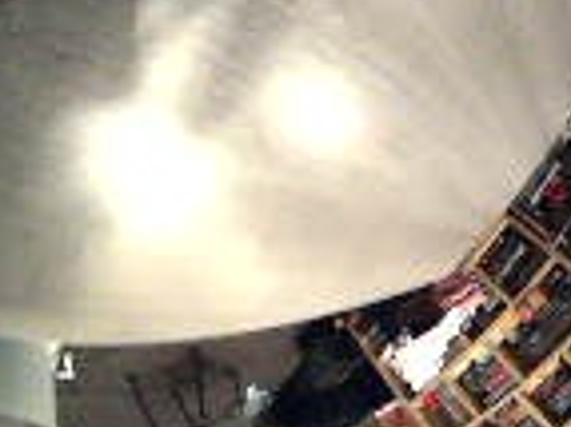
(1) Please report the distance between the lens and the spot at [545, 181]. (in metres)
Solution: 1.30 m
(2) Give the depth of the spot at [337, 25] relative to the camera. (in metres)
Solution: 0.13 m
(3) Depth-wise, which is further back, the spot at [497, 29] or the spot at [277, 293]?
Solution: the spot at [277, 293]
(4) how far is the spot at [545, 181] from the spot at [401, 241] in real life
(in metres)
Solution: 1.68 m
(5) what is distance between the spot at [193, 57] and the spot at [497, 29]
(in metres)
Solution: 0.22 m
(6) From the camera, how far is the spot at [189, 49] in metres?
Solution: 0.11 m
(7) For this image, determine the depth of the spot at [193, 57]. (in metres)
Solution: 0.12 m
